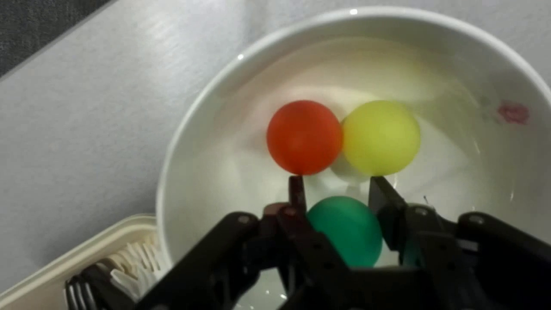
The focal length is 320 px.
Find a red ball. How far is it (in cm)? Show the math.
Position in the image: (304, 137)
Edges: (266, 137), (342, 137)
Size in the image = 342 − 266 = 76 px
Actual size ≈ 4.1 cm
Depth = focal length × actual size / size in the image = 320 × 4.1 / 76 = 17.3 cm
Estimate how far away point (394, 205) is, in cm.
13.5
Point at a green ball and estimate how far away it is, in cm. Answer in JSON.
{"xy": [348, 232], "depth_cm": 15.0}
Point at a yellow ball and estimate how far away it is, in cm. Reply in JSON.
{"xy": [381, 137], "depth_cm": 16.5}
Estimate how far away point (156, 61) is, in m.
0.189
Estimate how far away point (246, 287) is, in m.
0.118
